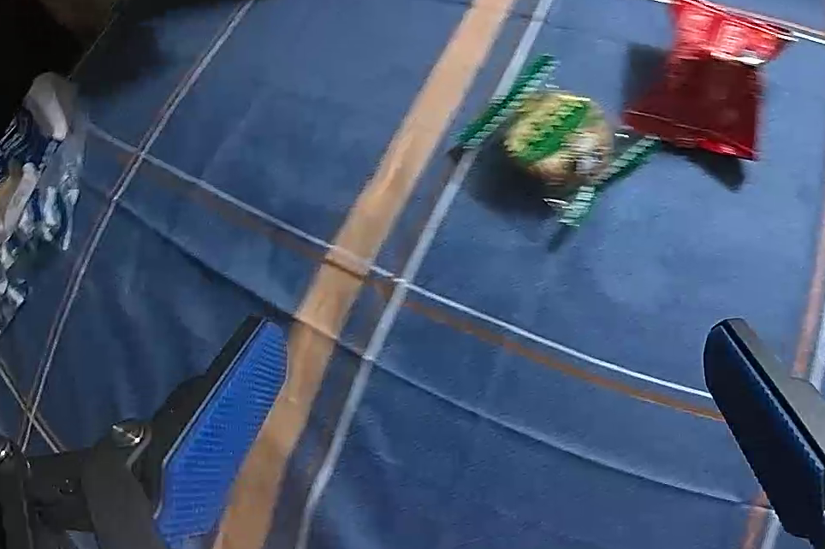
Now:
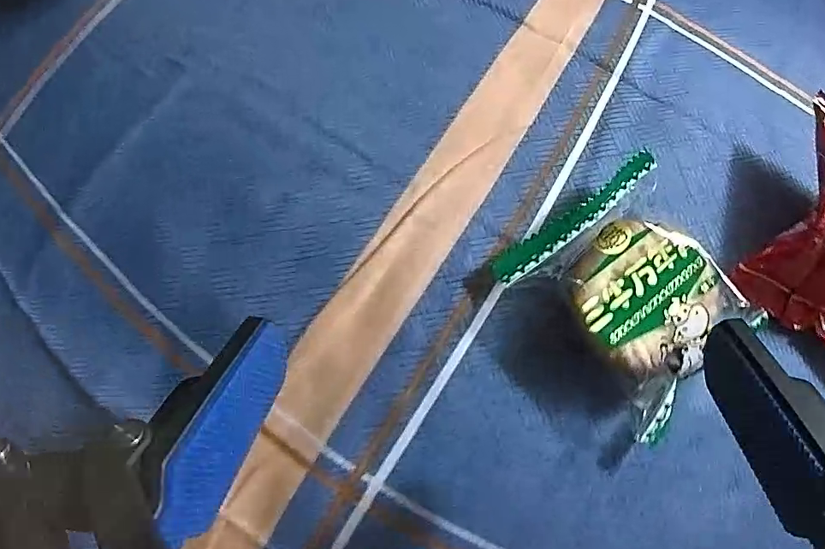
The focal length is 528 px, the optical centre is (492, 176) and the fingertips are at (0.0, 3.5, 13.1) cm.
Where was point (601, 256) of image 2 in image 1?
[521, 115]
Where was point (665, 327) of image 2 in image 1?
[564, 148]
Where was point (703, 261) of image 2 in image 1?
[593, 107]
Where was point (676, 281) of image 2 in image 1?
[573, 121]
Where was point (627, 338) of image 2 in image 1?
[540, 157]
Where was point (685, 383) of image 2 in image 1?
[601, 191]
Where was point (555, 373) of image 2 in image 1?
[511, 196]
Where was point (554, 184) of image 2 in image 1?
[499, 90]
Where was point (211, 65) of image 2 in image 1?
[279, 78]
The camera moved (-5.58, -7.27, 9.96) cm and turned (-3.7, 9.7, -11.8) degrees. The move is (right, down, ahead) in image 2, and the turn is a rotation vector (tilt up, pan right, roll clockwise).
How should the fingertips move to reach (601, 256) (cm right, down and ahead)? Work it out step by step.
Match in image 1: (521, 115)
Lens distortion: small
Corrected for the turn = (521, 115) rotated by (3.7, -9.7, 11.8) degrees = (447, 78)
Parallax in y = 78 − 256 = -178 px
Pixels from centre = 78 − 176 = -98 px
Depth = (focal length × move down − pixels from centre × move ahead) ÷ parallax = (528 × (-7.27) − (-98) × 9.96) ÷ (-178) = (-3838.56 − (-976.08)) ÷ (-178) = -2862.48 ÷ (-178) = 16.1 cm
Right of the camera = (x − centre x) × depth ÷ focal length = (601 − 492) × 16.1 ÷ 528 = 3.3 cm
Down from the camera = (y − centre y) × depth ÷ focal length = (256 − 176) × 16.1 ÷ 528 = 2.4 cm
From the fingertips = (right, down, depth) − fingertips = (3.3, 2.4, 16.1) − (0.0, 3.5, 13.1) = (3.3, -1.1, 3.0) cm
Between the fingers? no
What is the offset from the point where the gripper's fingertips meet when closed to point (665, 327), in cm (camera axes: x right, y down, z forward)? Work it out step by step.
Match in image 1: (564, 148)
Lens distortion: small
Corrected for the turn = (564, 148) rotated by (3.7, -9.7, 11.8) degrees = (483, 120)
Parallax in y = 120 − 327 = -207 px
Pixels from centre = 120 − 176 = -56 px
Depth = (focal length × move down − pixels from centre × move ahead) ÷ parallax = (528 × (-7.27) − (-56) × 9.96) ÷ (-207) = (-3838.56 − (-557.76)) ÷ (-207) = -3280.8 ÷ (-207) = 15.8 cm
Right of the camera ≈ 5.6 cm
Down from the camera ≈ 4.9 cm
From the fingertips = (right, down, depth) − fingertips = (5.6, 4.9, 15.8) − (0.0, 3.5, 13.1) = (5.6, 1.4, 2.7) cm
Between the fingers? no
